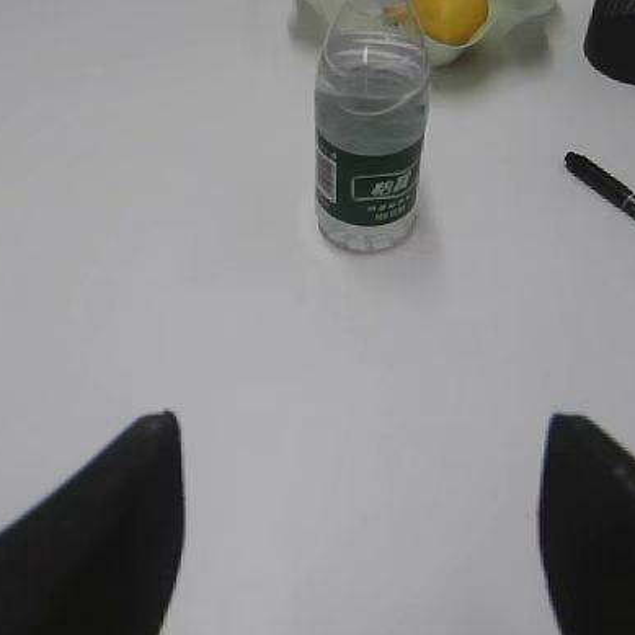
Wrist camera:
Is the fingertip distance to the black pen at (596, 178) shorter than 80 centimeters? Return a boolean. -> True
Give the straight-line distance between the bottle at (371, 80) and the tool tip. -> 28.3 centimeters.
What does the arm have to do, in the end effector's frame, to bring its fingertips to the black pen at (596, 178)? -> Right: 15.2 centimeters, then down: 5.7 centimeters, then forward: 38.1 centimeters.
